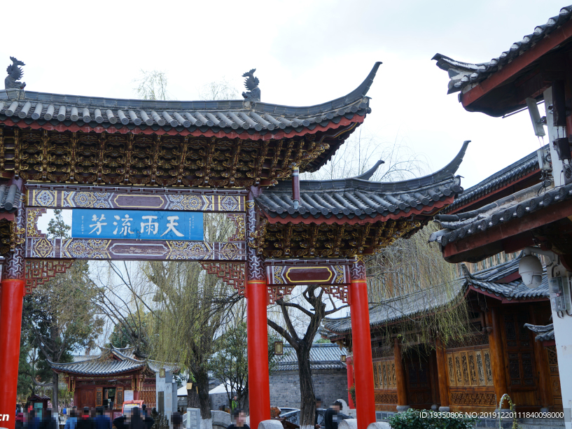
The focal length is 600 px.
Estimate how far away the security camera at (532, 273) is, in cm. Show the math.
Endpoints: (530, 254), (530, 288)
Actual span ≈ 36.0 cm
Span in pixels = 288 − 254 = 34 px
Depth = focal length × actual span / span in pixels = 600 × 36.0 / 34 = 635.3 cm
